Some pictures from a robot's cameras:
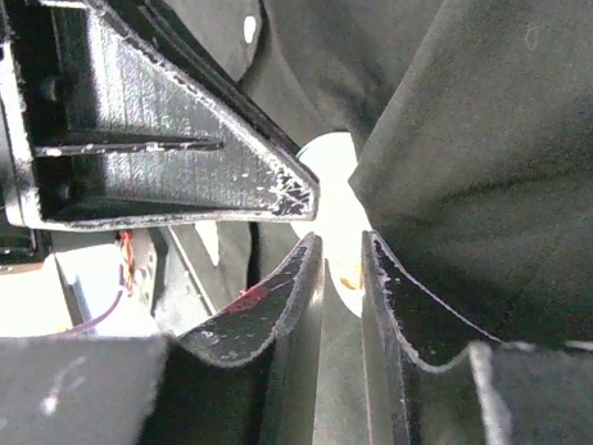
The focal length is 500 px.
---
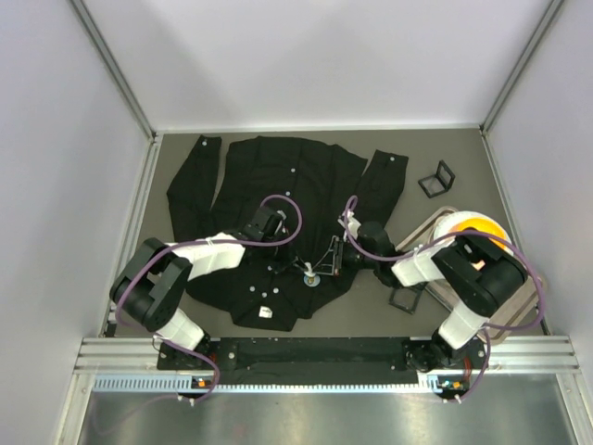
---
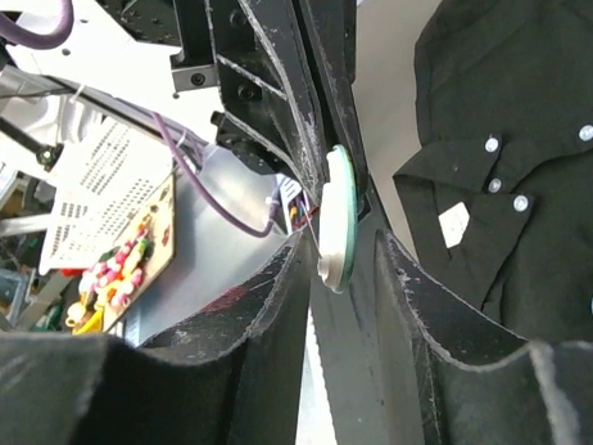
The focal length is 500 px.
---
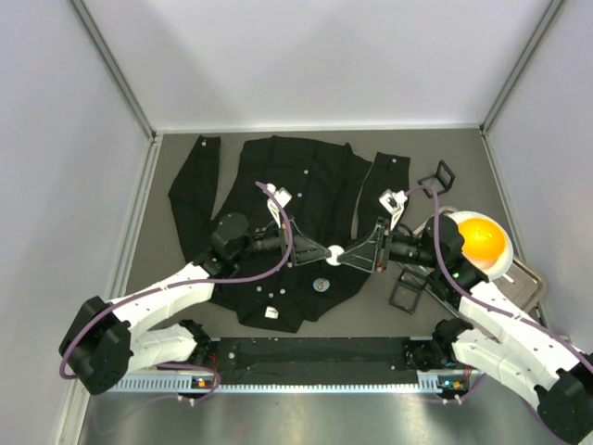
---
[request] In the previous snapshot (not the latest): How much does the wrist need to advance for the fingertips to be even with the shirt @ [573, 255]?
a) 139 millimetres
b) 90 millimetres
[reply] b
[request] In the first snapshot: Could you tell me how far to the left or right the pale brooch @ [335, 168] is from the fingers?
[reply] 2 millimetres left.
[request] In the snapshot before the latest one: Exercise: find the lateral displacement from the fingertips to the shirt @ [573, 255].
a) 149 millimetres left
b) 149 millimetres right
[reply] b
